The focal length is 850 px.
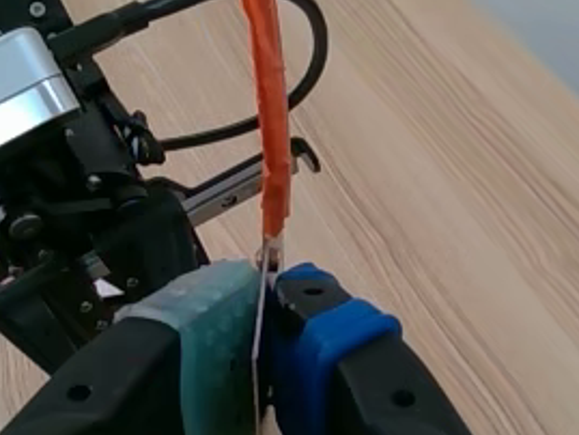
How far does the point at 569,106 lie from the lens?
0.668m

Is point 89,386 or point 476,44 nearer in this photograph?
point 89,386

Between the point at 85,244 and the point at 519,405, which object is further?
the point at 519,405

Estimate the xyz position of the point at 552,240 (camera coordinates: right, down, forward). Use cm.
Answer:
(17.7, 1.5, 56.0)

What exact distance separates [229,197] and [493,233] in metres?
0.319

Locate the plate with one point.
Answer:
(257, 29)

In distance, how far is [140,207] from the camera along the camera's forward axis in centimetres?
27.0

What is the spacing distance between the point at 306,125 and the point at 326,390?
1.891 ft

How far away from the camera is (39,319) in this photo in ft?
0.875

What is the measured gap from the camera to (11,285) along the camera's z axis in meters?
0.262

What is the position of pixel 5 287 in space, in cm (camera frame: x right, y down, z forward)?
(-8.6, 2.2, 26.2)

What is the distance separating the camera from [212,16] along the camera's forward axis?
0.799m

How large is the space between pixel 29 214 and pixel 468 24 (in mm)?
591

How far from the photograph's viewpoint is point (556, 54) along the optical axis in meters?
1.111

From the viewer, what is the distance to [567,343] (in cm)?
49.6

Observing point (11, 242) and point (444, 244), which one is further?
point (444, 244)

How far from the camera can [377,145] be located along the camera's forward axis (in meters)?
0.645

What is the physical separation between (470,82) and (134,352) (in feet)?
2.096
